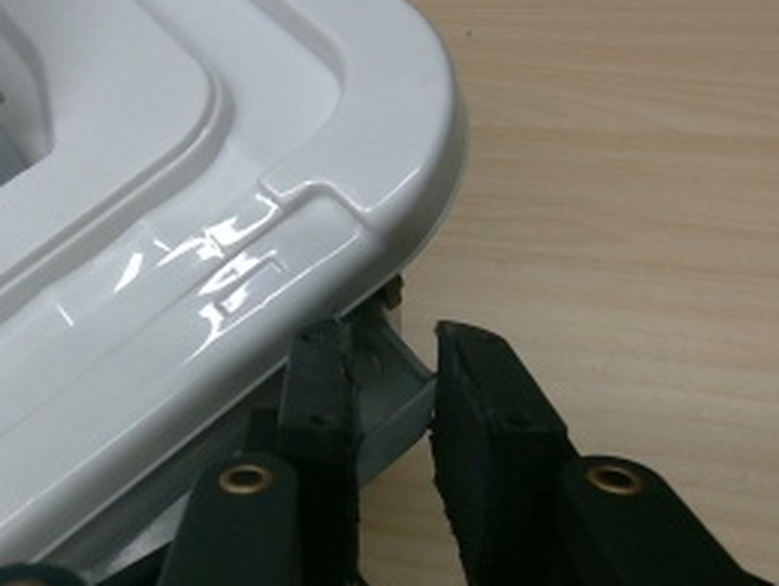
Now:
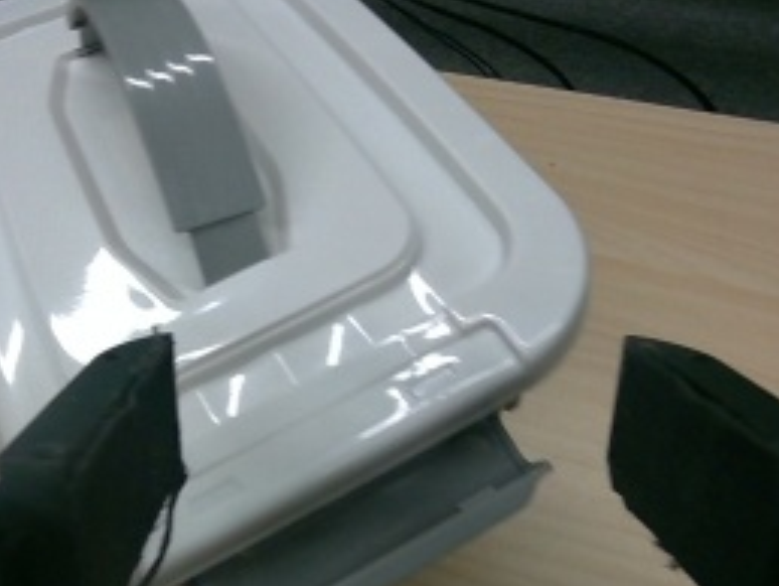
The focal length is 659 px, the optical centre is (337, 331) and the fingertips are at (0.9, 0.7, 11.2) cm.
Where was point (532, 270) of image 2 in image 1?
[376, 105]
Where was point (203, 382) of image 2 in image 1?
out of view
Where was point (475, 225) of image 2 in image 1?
[299, 62]
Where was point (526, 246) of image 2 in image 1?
[364, 75]
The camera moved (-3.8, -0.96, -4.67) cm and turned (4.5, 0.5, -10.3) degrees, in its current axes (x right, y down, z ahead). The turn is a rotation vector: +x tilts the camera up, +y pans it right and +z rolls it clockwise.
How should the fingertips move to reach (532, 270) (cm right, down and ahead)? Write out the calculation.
Same point in image 1: (376, 105)
Lens distortion: small
With the camera's turn undone = (376, 105) rotated by (-4.5, -0.5, 10.3) degrees = (404, 171)
Disparity in x = 404 - 532 = -128 px
Pixels from centre = 404 - 337 = 67 px
Depth = (focal length · move right - pixels from centre · move ahead) / disparity = (659 · (-3.8) - 67 · (-4.67)) / (-128) = (-2504.2 - (-312.89)) / (-128) = -2191.31 / (-128) = 17.1 cm
Right of the camera = (x - centre x) · depth / focal length = (532 - 337) · 17.1 / 659 = 5.1 cm
Down from the camera = (y - centre y) · depth / focal length = (270 - 331) · 17.1 / 659 = -1.6 cm
From the fingertips = (right, down, depth) - fingertips = (5.1, -1.6, 17.1) - (0.9, 0.7, 11.2) = (4.2, -2.3, 5.9) cm
Would closing now pinch that exact spot? no
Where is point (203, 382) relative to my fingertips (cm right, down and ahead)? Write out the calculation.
Same point in image 1: out of view, so can't triangulate
Depth ≈ 16.2 cm
Right of the camera = (x - centre x) · depth / focal length = (203 - 337) · 16.2 / 659 = -3.3 cm
Down from the camera = (y - centre y) · depth / focal length = (382 - 331) · 16.2 / 659 = 1.3 cm
From the fingertips = (right, down, depth) - fingertips = (-3.3, 1.3, 16.2) - (0.9, 0.7, 11.2) = (-4.2, 0.6, 5.0) cm
Would closing now pinch that exact spot? no
